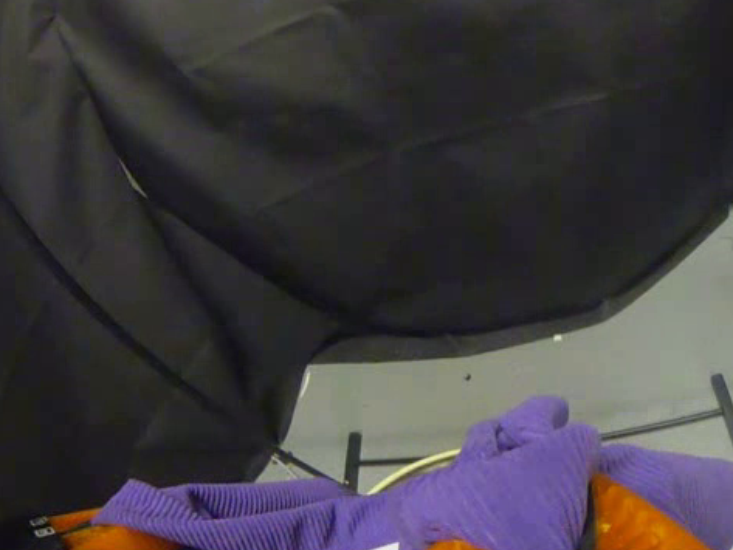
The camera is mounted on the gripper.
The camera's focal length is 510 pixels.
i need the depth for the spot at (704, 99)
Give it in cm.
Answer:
around 75.6 cm
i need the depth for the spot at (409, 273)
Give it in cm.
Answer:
around 110.1 cm
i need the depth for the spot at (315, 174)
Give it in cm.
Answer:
around 100.3 cm
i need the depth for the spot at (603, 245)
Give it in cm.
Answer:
around 94.9 cm
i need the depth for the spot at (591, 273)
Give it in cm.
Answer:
around 97.7 cm
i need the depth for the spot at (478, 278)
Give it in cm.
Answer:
around 105.5 cm
